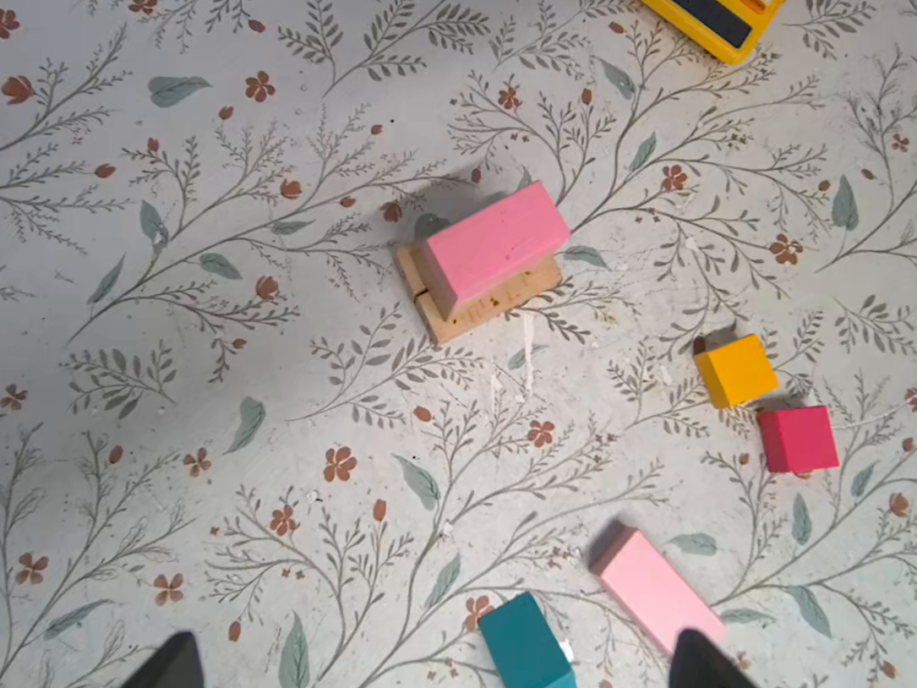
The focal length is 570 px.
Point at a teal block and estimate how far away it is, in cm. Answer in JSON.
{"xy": [532, 667], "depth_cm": 25.5}
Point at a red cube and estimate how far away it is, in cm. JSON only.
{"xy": [796, 438], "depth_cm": 29.6}
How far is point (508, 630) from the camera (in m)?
0.270
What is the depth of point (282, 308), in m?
0.298
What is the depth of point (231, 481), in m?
0.279
